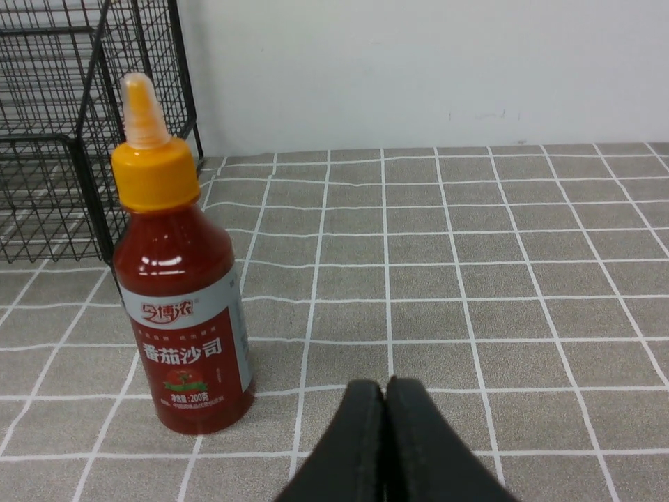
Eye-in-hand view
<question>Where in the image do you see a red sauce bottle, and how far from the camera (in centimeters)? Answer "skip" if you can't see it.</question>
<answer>column 181, row 300, 28 centimetres</answer>
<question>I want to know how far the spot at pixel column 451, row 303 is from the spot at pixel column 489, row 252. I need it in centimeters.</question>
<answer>Roughly 7 centimetres in a straight line.</answer>
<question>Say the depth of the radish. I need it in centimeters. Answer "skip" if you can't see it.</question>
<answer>skip</answer>
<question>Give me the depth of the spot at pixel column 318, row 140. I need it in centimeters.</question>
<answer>Maybe 59 centimetres.</answer>
